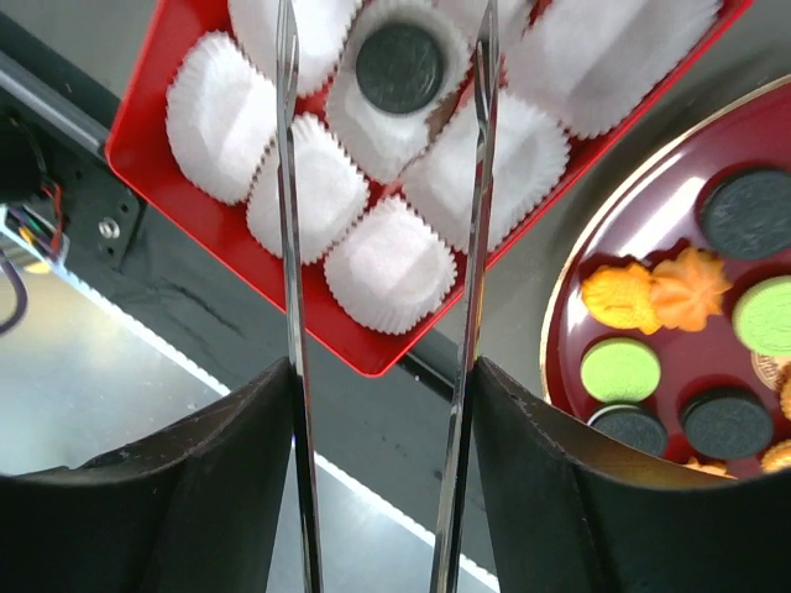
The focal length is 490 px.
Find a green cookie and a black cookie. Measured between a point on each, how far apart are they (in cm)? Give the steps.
Green cookie: at (622, 370), depth ≈ 28.8 cm
Black cookie: at (399, 61), depth ≈ 24.8 cm
Difference in the image plane ≈ 21.2 cm
Depth difference = 28.8 − 24.8 = 4.0 cm
Total distance = √(difference in the image plane² + depth difference²) = √(21.2² + 4.0²) = 21.6 cm
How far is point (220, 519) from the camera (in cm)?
7.9
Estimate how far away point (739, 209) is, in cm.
23.3
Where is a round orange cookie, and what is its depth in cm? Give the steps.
Position in the image: (616, 295)
Edges: (612, 267), (625, 329)
Span in pixels = √((625 − 612)² + (329 − 267)²) = 63 px
Real span ≈ 3.5 cm
Distance from the camera = focal length × real span ÷ span in pixels = 490 × 3.5 ÷ 63 = 27.2 cm
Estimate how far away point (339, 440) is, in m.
0.38
